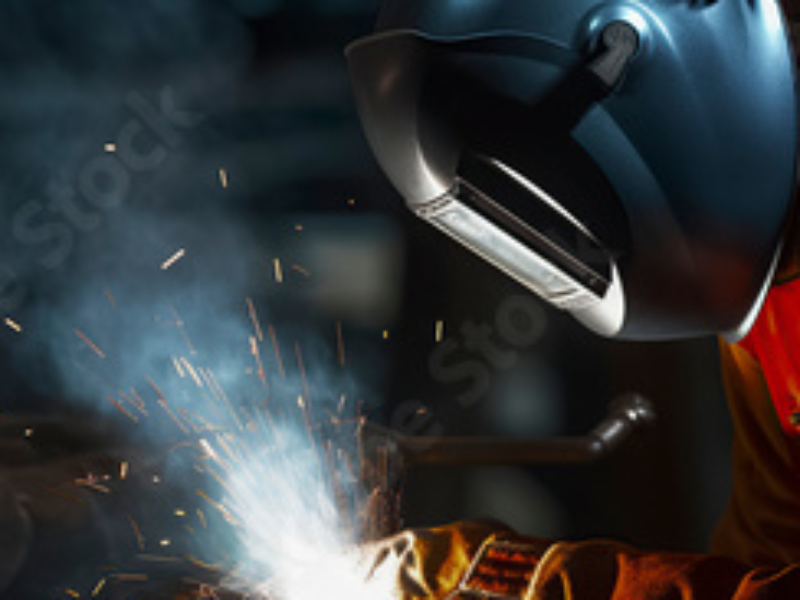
Next, the distance between the welder's glove at pixel (x=457, y=581) and the metal bar at pixel (x=532, y=447). Report lengths in cm. Spell it out. Thirty-nine centimetres.
I need the width of the metal bar at pixel (x=532, y=447). Report lengths in cm. Spell it out. Two centimetres.
Checking: how far is the metal bar at pixel (x=532, y=447) from my camera right now? Report lengths in cm. Spell it out. One hundred thirty-four centimetres.
How far does the camera sit from the welder's glove at pixel (x=457, y=581)? Report lengths in cm. Spell it out. Ninety-six centimetres.
